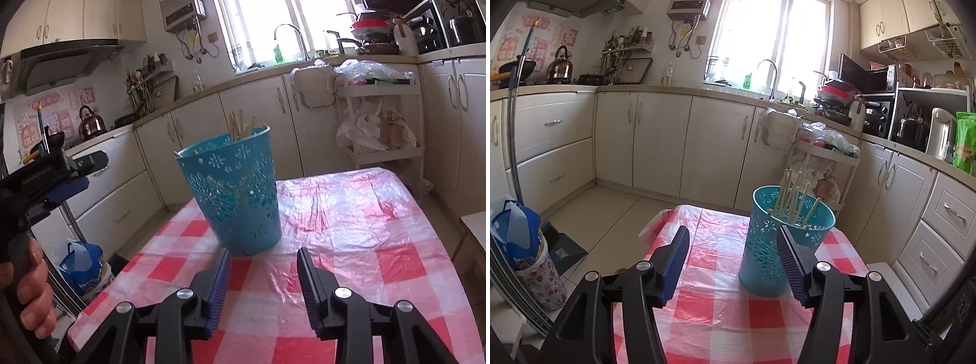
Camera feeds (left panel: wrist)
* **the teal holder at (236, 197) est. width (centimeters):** 10.5
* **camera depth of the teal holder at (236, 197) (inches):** 9.6
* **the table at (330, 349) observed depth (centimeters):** 14.3
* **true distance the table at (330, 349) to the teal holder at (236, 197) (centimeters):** 19.2
